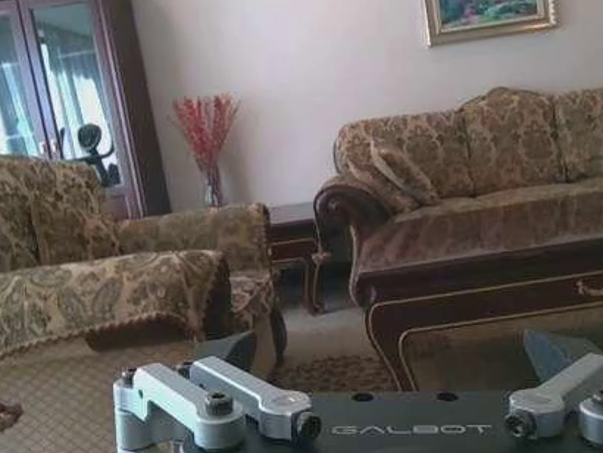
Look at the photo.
What is the distance between the camera and pixel (409, 239)? Answer: 1.97 meters
In three-dimensional space, how far apart are pixel (158, 30) and pixel (424, 356)? Answer: 2.64 meters
What depth does the camera see pixel (424, 356) at? Answer: 2.23 meters
